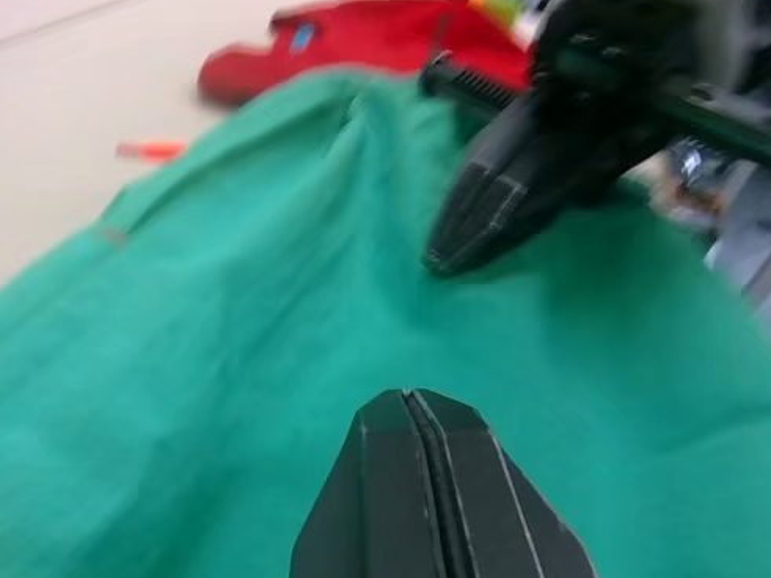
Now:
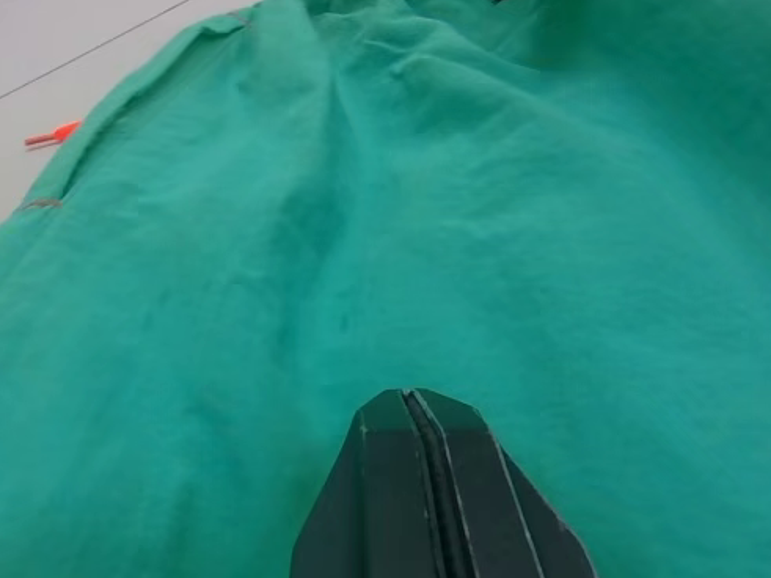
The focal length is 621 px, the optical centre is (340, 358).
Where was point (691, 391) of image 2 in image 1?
hidden
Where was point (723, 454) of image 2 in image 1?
hidden
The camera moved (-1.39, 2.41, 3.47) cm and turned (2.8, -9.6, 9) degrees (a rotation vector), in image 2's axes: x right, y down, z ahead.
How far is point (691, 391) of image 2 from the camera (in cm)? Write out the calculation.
In image 1: hidden, so can't triangulate
Estimated depth: about 9.0 cm
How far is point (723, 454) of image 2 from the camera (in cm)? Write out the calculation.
In image 1: hidden, so can't triangulate
Estimated depth: about 8.2 cm
